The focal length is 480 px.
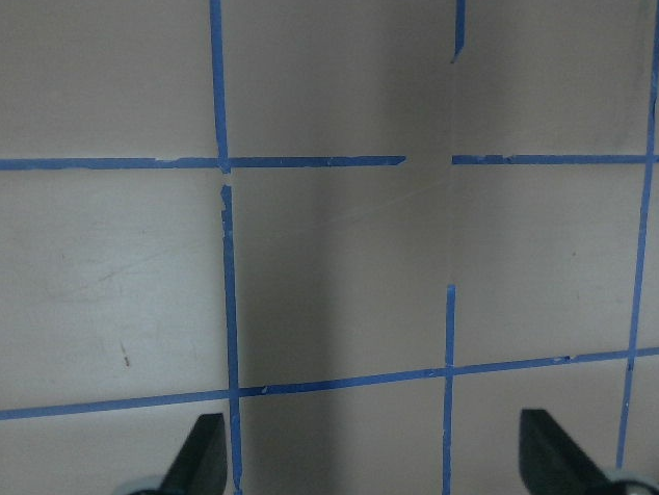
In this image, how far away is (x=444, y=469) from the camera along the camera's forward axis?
558 mm

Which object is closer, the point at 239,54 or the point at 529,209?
the point at 239,54

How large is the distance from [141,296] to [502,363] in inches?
15.74

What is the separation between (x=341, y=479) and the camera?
0.538 meters

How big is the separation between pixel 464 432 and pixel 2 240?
0.511 m

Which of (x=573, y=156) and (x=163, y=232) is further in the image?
(x=573, y=156)

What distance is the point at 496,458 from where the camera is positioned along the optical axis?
0.567 meters

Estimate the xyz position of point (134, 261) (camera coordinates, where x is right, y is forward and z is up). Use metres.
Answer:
(-0.192, 0.475, -0.014)

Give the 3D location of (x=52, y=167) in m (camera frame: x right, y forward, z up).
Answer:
(-0.253, 0.440, 0.073)

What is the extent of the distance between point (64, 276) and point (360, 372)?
314mm

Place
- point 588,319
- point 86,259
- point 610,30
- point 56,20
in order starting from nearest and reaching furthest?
1. point 56,20
2. point 86,259
3. point 610,30
4. point 588,319

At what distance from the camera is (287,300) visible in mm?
496

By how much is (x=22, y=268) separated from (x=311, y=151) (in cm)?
28.9

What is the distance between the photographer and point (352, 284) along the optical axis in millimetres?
504

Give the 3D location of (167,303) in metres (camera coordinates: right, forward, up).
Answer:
(-0.161, 0.482, -0.056)

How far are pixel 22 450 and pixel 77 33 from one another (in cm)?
40.0

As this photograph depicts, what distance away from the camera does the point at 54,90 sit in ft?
1.409

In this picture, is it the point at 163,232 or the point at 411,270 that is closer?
the point at 163,232

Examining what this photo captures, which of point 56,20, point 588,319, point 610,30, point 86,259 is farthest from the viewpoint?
point 588,319

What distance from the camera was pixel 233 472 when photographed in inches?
20.23

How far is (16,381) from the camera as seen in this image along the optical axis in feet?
1.497

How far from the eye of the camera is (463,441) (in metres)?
0.556

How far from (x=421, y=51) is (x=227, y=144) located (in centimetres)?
21.3
